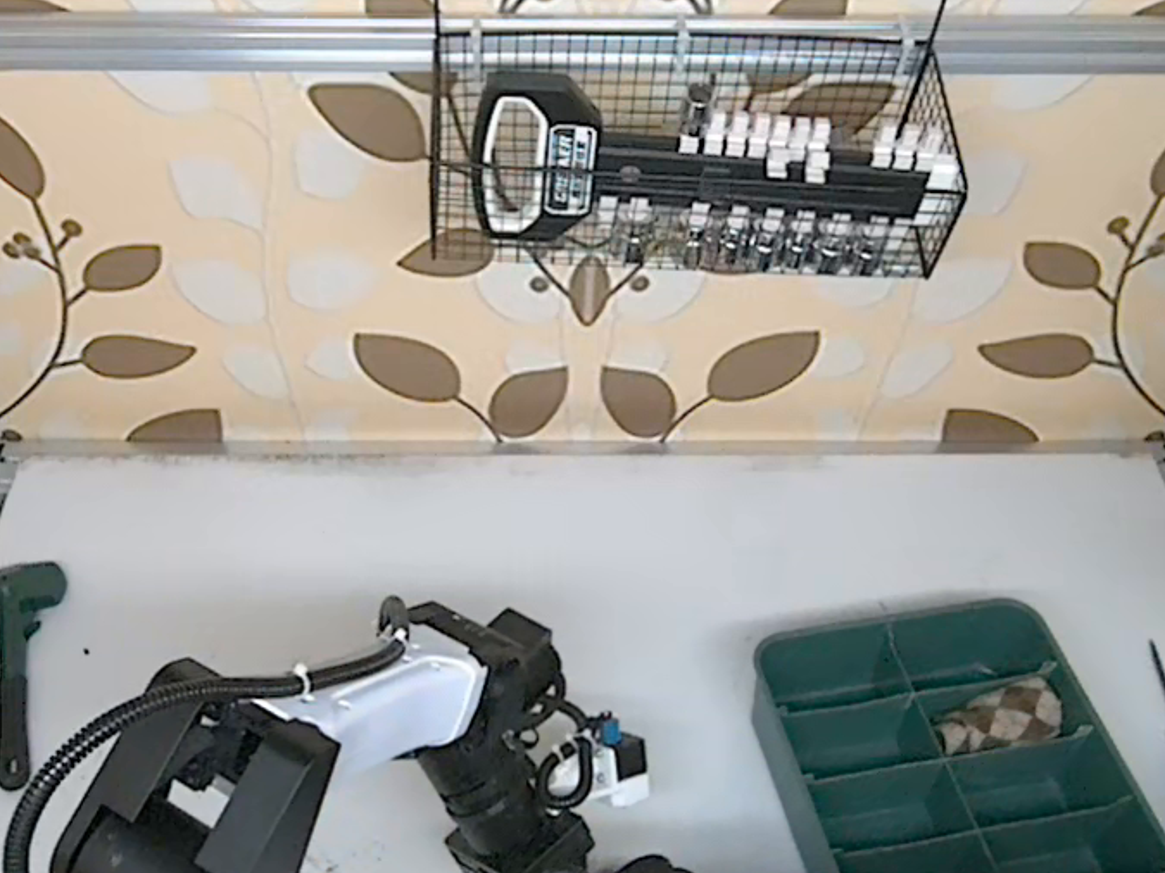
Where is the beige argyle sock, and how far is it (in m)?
(1022, 709), 0.960 m
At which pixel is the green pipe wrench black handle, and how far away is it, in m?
(19, 587), 1.107 m
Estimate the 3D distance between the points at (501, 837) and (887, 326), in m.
0.618
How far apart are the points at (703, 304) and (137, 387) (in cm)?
53.7
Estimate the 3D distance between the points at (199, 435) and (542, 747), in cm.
56.8
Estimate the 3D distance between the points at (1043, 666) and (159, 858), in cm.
70.7
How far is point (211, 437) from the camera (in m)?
1.254
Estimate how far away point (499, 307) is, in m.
1.140
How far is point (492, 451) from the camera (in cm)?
126.3
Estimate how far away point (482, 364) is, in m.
1.185
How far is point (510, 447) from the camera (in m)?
1.261
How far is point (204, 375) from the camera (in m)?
1.190
